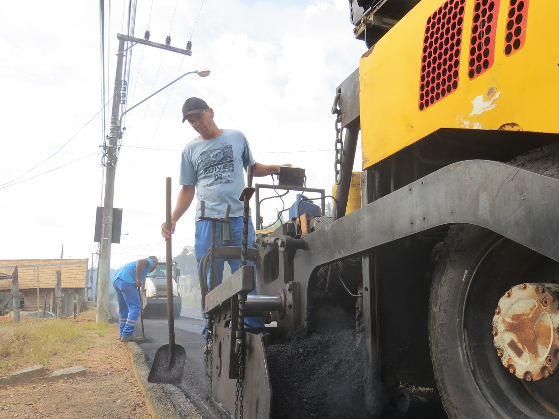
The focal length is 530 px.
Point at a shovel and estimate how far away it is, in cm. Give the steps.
Location: (170, 350)
Opposite edges: (168, 382), (169, 177)
Span in pixels = sqrt((169 - 168)**2 + (382 - 177)**2) = 205 px
Actual span ~ 138.2 cm
Distance = focal length * actual span / span in pixels = 530 * 138.2 / 205 = 357.3 cm
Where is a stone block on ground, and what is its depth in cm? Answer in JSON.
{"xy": [11, 378], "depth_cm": 436.5}
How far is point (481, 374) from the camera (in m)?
1.703
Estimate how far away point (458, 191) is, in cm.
160.9
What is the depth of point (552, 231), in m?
1.417
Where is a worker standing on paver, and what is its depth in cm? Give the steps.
Location: (216, 183)
Opposite edges: (202, 99), (249, 325)
Span in pixels = sqrt((249 - 202)**2 + (325 - 99)**2) = 231 px
Actual span ~ 156.1 cm
Distance = focal length * actual span / span in pixels = 530 * 156.1 / 231 = 358.2 cm
